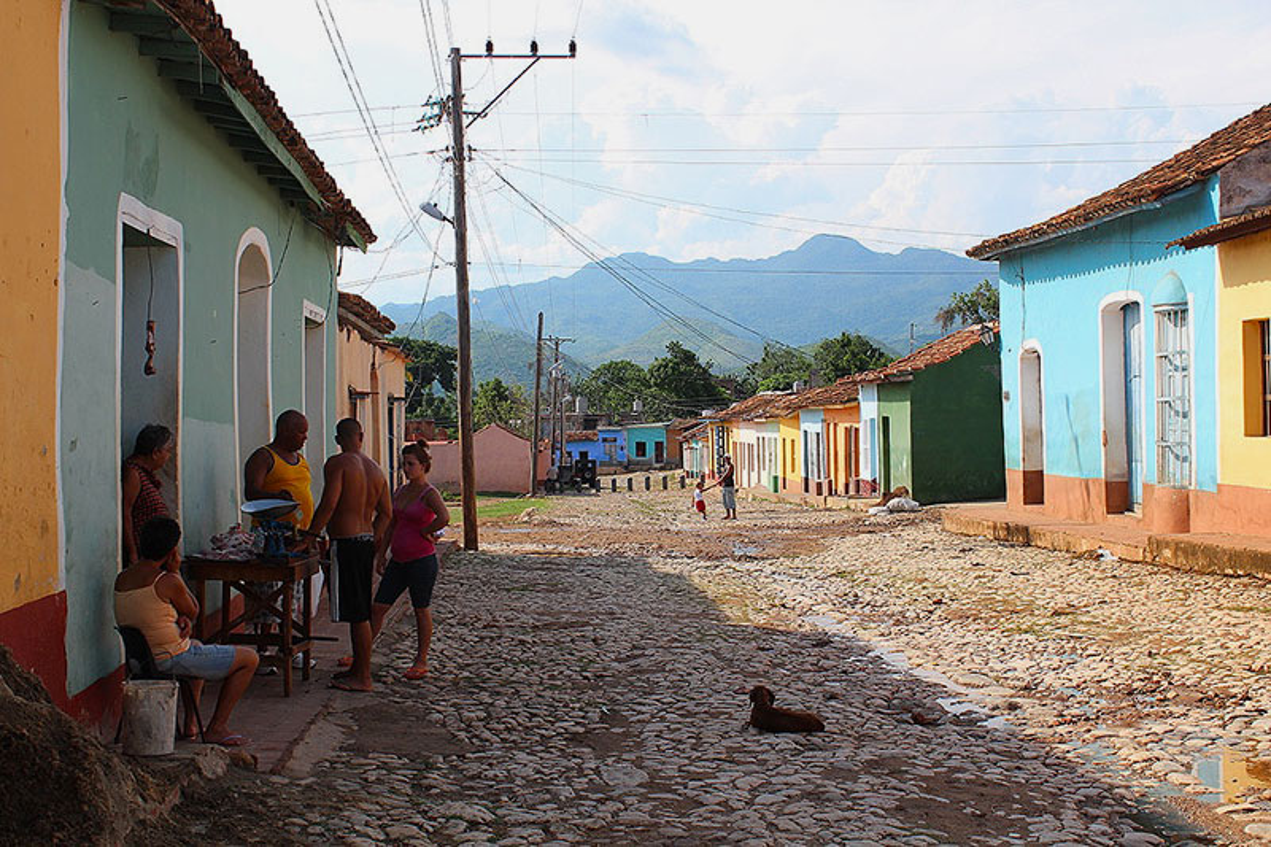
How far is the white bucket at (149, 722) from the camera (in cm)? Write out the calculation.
Edges: (148, 679), (148, 756)
Actual span ≈ 28.5 cm
Apparent span = 756 - 679 = 77 px
Focal length ≈ 1290 px
Distance = focal length × actual span / apparent span = 1290 × 28.5 / 77 = 477.5 cm
